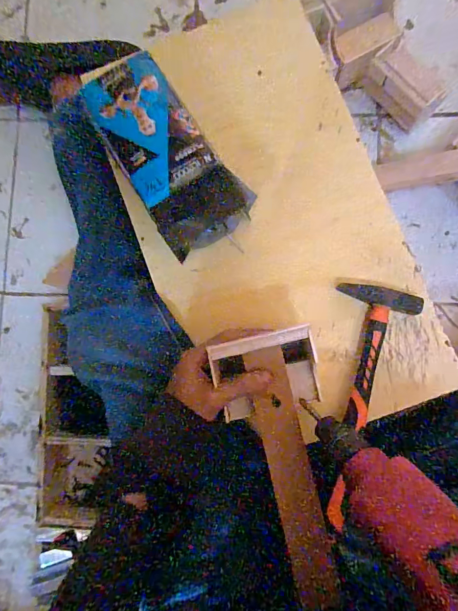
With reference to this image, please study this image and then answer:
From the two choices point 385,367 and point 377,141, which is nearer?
point 385,367

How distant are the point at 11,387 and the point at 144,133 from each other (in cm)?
45.2

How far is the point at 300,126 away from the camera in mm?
458

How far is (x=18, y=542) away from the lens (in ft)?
1.864

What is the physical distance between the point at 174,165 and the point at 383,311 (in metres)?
0.282

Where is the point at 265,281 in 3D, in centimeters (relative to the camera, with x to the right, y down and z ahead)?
(4.4, -3.0, 45.4)

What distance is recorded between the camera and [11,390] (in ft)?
1.956

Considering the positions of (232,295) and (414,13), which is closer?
(232,295)

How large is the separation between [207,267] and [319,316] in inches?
5.74

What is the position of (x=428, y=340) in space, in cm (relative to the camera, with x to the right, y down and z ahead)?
(22.8, 3.9, 42.5)

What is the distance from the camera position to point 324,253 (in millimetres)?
447

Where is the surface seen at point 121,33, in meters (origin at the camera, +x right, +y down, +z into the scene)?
(-0.185, -0.468, 0.640)

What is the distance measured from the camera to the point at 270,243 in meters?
0.457

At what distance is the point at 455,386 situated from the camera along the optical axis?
0.416 m

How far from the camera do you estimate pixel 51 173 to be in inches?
25.27

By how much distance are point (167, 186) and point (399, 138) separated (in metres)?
0.403

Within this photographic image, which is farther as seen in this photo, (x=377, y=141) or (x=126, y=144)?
(x=377, y=141)

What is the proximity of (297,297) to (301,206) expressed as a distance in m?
0.113

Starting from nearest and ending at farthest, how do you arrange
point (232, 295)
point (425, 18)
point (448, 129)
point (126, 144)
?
point (126, 144)
point (232, 295)
point (448, 129)
point (425, 18)

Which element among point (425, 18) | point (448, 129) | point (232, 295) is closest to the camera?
point (232, 295)

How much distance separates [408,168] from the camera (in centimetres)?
57.1

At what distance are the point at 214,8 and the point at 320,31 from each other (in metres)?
0.218

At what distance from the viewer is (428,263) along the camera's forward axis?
56.6 centimetres
